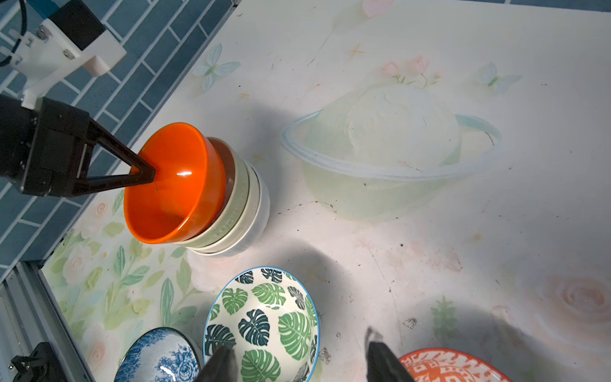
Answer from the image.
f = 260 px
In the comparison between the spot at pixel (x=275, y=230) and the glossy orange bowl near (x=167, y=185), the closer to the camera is the glossy orange bowl near (x=167, y=185).
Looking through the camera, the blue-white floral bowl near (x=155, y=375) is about 29.3 cm away.
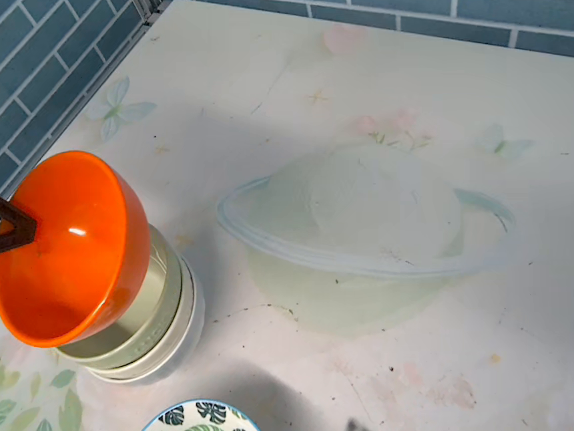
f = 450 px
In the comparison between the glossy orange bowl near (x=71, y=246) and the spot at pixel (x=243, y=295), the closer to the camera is the glossy orange bowl near (x=71, y=246).
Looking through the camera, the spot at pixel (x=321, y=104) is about 53.1 cm away.
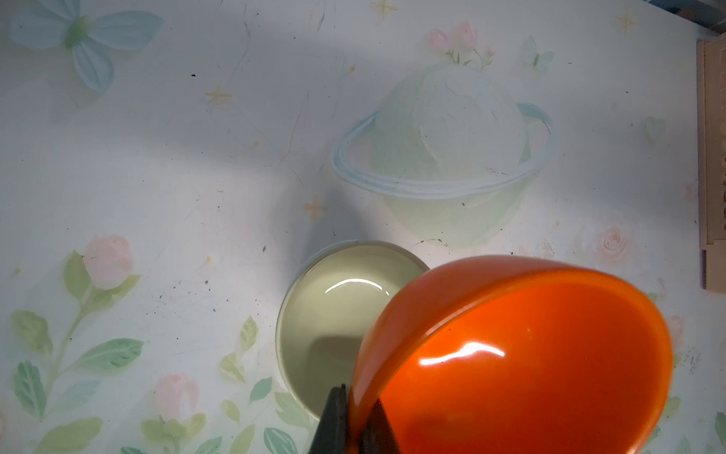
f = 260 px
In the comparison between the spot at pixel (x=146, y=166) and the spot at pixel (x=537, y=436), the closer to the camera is the spot at pixel (x=537, y=436).
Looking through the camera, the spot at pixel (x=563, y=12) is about 34.5 cm away.
